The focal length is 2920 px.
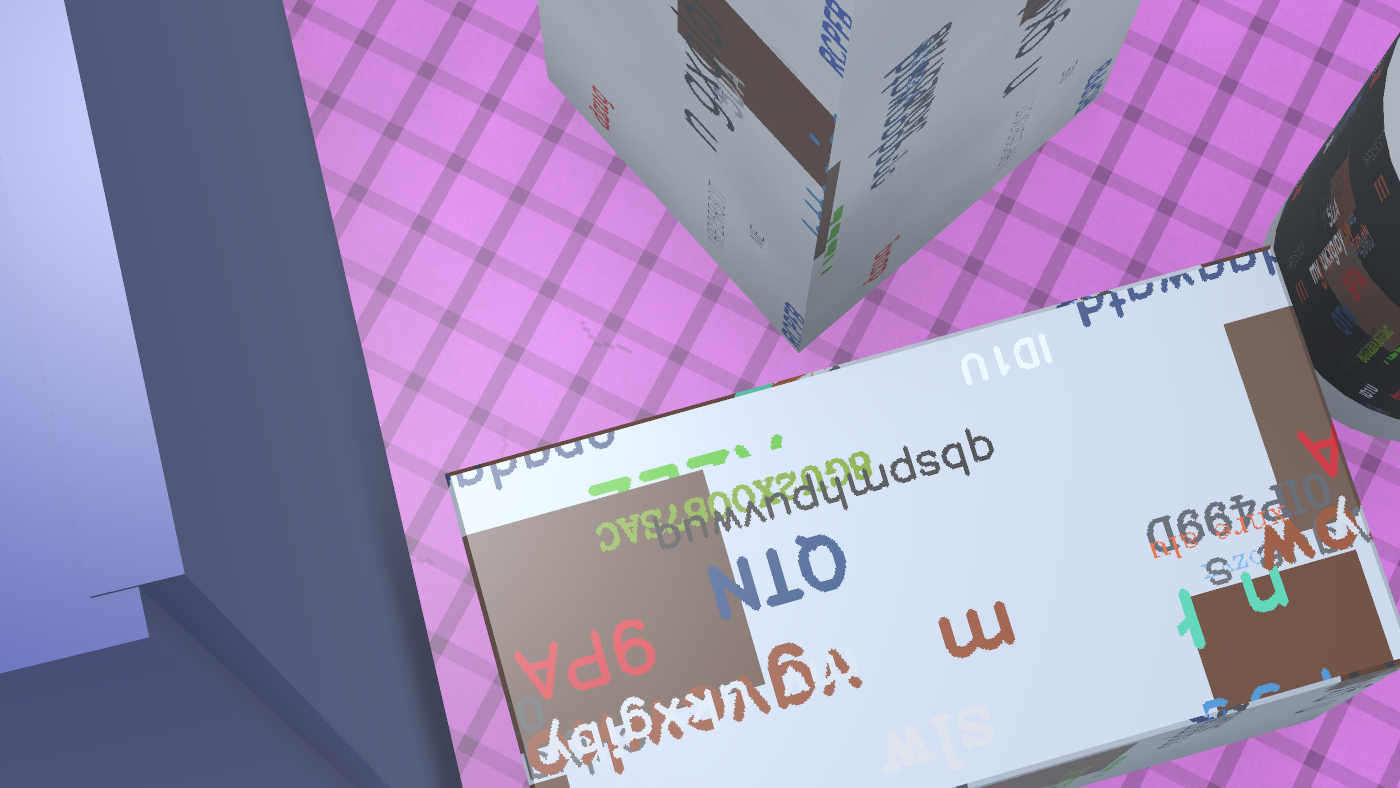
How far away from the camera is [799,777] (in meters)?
0.425

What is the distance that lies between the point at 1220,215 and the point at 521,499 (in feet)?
0.509

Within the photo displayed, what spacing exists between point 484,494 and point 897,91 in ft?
0.288

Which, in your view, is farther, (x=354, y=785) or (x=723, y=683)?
(x=723, y=683)

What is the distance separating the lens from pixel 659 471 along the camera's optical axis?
0.435 metres

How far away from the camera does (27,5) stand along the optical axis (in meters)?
0.203

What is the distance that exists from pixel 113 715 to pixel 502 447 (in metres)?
0.292

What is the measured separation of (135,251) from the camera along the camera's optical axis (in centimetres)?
21.0

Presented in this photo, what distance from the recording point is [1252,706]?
0.428 metres

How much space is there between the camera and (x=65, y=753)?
0.756 feet

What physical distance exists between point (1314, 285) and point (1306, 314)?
0.035ft

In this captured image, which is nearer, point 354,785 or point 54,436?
point 54,436

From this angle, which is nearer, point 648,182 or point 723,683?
point 723,683

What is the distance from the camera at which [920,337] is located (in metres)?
0.515

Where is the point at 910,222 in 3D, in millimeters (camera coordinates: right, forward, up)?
(35, 490, 29)

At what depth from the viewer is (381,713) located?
345 millimetres

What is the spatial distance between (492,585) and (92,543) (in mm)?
238

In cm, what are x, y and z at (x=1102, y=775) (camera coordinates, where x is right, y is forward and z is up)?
(6.7, 48.3, -6.3)

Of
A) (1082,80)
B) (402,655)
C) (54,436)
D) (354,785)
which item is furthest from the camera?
(1082,80)

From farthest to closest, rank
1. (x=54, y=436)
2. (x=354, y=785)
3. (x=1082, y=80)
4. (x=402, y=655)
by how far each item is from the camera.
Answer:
(x=1082, y=80), (x=402, y=655), (x=354, y=785), (x=54, y=436)

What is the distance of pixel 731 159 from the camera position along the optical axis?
1.489 feet

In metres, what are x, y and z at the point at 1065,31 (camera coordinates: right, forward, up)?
(0.057, 0.455, 0.056)
